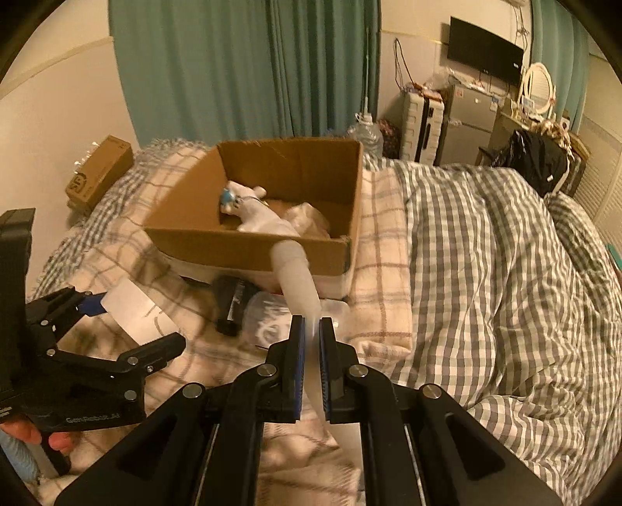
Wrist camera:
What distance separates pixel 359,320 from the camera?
about 23.4 cm
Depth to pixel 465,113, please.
about 124.0 cm
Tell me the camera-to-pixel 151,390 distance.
about 19.7 cm
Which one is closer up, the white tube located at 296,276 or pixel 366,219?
the white tube located at 296,276
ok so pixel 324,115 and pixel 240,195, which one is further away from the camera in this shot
pixel 324,115
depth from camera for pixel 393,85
about 156.6 cm
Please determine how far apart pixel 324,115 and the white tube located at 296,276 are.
about 227.7 cm
